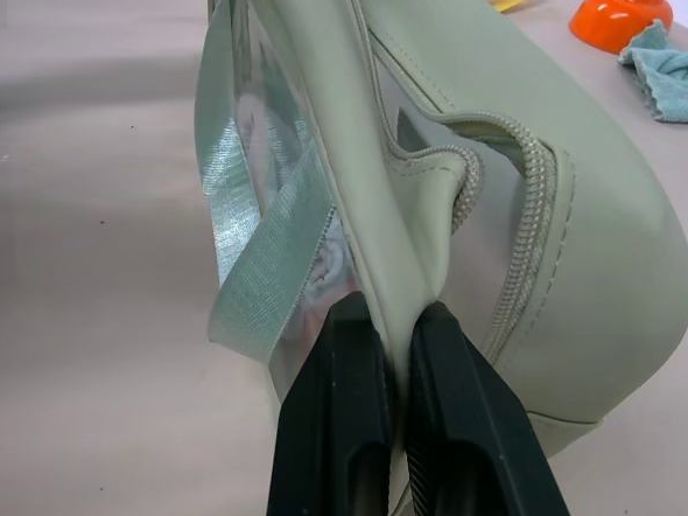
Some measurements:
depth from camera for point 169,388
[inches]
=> Depth: 8.2 inches.
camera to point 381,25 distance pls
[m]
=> Estimated at 0.116 meters.
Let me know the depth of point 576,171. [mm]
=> It's roughly 85 millimeters from the lens.
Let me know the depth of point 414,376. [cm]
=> About 7.0 centimeters from the camera.
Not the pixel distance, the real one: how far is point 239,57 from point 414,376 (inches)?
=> Just about 6.5 inches.
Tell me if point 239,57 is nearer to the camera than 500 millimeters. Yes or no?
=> yes
